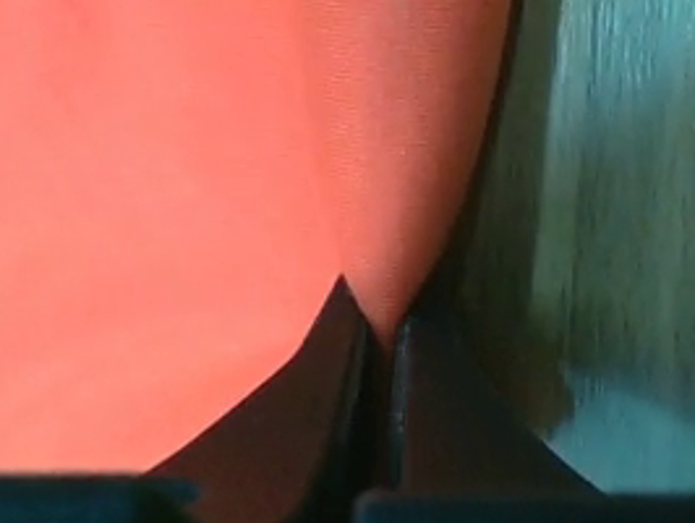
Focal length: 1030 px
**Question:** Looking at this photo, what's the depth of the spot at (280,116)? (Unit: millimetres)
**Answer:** The camera is 141 mm from the spot at (280,116).

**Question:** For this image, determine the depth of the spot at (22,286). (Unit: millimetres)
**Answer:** I'd say 189 mm.

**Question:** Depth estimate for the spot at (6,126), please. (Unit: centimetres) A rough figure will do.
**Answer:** It's roughly 17 cm from the lens.

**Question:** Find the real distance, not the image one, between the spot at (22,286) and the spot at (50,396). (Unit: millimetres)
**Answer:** Somewhere around 21 mm.

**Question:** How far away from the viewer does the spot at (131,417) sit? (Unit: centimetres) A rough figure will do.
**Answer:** Depth: 18 cm.

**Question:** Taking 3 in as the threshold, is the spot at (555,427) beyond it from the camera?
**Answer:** Yes

